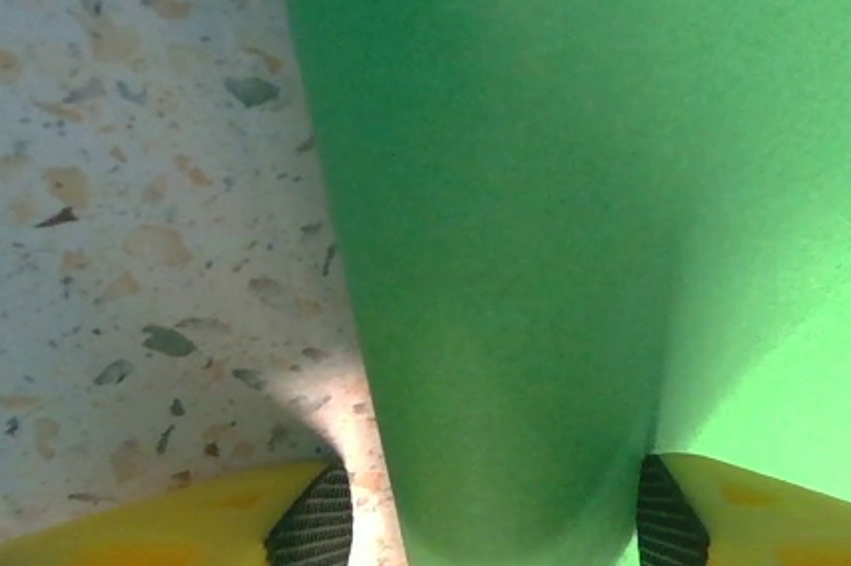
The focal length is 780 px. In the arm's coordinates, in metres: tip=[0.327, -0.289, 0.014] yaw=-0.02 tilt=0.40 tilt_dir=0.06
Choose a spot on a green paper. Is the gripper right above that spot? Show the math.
Green paper: pixel (636, 26)
Spot straight below the gripper: (484, 485)
Gap right in the picture ≈ 0.017 m
Gap up in the picture ≈ 0.054 m
Picture right, in the arm's axes = (cos(yaw), sin(yaw)) = (cos(-0.02), sin(-0.02)) = (1.000, -0.020)
Picture up, in the arm's axes = (-sin(yaw), cos(yaw)) = (0.020, 1.000)
Move = gap right · picture right + gap up · picture up = 0.017 · (1.000, -0.020) + 0.054 · (0.020, 1.000) = (0.018, 0.054) m
Target = tip + move = (0.327, -0.289) + (0.018, 0.054) = (0.345, -0.235) m
Length of the move = √(0.018² + 0.054²) = 0.057 m
Lined up (within 0.02 m)? 0.057 ≥ 0.02, so no
